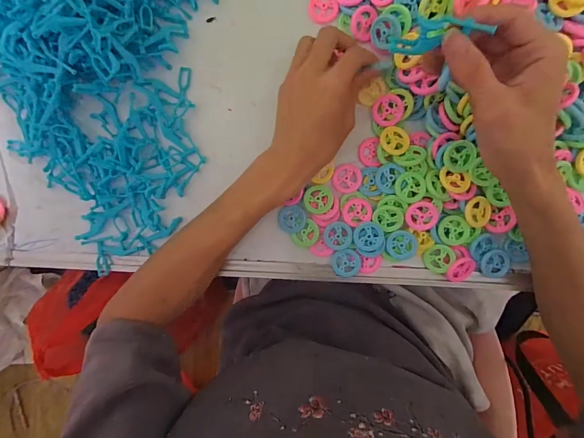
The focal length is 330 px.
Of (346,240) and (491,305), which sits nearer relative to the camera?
(346,240)

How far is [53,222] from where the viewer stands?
1.222 ft

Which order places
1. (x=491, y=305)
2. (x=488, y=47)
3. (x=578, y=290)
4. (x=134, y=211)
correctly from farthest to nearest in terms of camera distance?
(x=491, y=305)
(x=134, y=211)
(x=578, y=290)
(x=488, y=47)

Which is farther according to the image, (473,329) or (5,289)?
(5,289)

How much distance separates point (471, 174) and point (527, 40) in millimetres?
117

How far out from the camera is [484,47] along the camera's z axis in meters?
0.25

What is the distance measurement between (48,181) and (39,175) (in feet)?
0.04

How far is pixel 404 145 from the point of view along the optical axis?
1.062 feet

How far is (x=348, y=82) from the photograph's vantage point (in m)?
0.28

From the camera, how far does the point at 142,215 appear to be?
0.36 meters

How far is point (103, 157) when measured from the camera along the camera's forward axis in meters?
0.35

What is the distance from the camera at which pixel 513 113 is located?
0.718 ft

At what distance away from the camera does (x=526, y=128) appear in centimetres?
22.4

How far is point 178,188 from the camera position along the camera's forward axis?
34.8 cm

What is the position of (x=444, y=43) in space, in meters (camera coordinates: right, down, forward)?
(0.101, -0.116, 0.218)

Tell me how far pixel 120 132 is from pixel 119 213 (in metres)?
0.09

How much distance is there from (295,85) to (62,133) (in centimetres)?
24.8

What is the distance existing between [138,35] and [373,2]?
228mm

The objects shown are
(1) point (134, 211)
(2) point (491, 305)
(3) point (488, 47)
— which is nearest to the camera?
(3) point (488, 47)

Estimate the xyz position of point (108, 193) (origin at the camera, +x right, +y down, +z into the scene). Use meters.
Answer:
(-0.196, -0.027, 0.354)

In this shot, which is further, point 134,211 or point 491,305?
point 491,305

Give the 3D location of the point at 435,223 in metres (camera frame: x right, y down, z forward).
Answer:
(0.139, 0.004, 0.320)

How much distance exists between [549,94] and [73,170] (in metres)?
0.42
